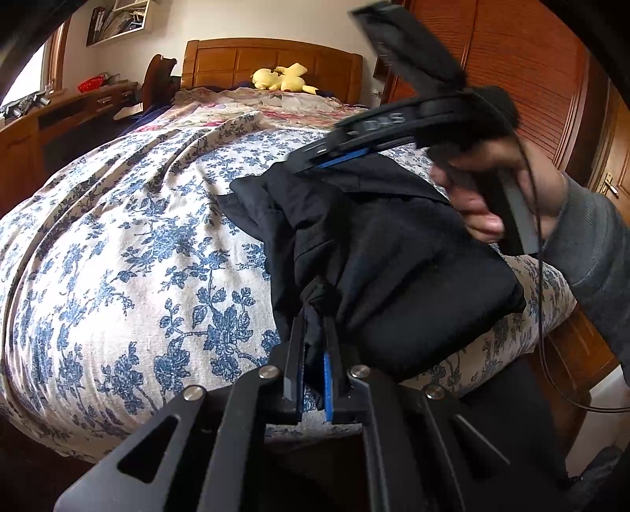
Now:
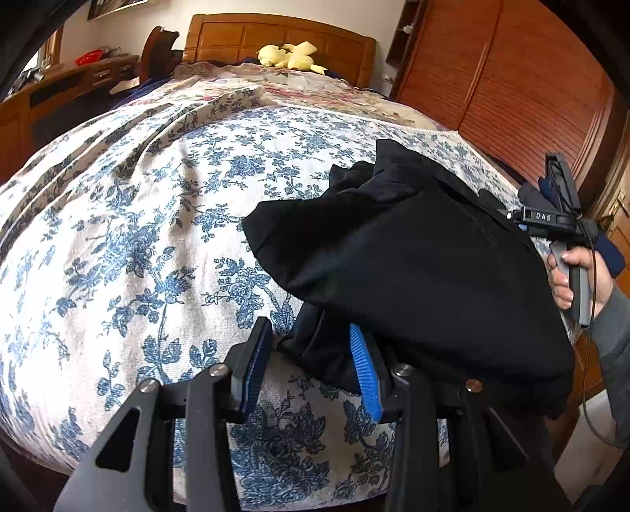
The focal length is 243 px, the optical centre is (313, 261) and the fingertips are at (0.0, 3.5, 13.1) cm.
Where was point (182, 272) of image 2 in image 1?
[220, 252]
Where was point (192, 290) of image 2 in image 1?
[229, 262]
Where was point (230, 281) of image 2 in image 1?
[256, 257]
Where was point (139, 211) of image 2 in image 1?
[174, 217]
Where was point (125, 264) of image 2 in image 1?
[174, 247]
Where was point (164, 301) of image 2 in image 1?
[209, 268]
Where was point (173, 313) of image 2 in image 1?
[217, 274]
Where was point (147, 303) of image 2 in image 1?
[196, 271]
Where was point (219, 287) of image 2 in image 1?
[248, 260]
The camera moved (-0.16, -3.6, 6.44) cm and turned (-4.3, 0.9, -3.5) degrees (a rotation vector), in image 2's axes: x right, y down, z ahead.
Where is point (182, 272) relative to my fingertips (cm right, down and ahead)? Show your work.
Same point in image 1: (220, 252)
Lens distortion: too large to triangulate
Estimated depth ≈ 13.9 cm
Right of the camera ≈ -8.4 cm
Down from the camera ≈ 0.7 cm
From the fingertips = (right, down, depth) - fingertips = (-8.4, 0.7, 13.9) - (0.0, 3.5, 13.1) = (-8.4, -2.8, 0.8) cm
If I closed now, would that point be between the fingertips? no
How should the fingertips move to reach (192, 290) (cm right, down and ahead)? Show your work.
Same point in image 1: (229, 262)
Lens distortion: small
Corrected for the turn = (229, 262) rotated by (4.3, -0.9, 3.5) degrees = (225, 238)
Parallax in y = 238 - 290 = -52 px
Pixels from centre = 238 - 261 = -23 px
Depth = (focal length × move down - pixels from centre × move ahead) / parallax = (243 × (-3.6) - (-23) × 6.44) / (-52) = (-874.8 - (-148.12)) / (-52) = -726.68 / (-52) = 14.0 cm
Right of the camera ≈ -7.7 cm
Down from the camera ≈ 1.8 cm
From the fingertips = (right, down, depth) - fingertips = (-7.7, 1.8, 14.0) - (0.0, 3.5, 13.1) = (-7.7, -1.7, 0.9) cm
If I closed now, would that point be between the fingertips? no
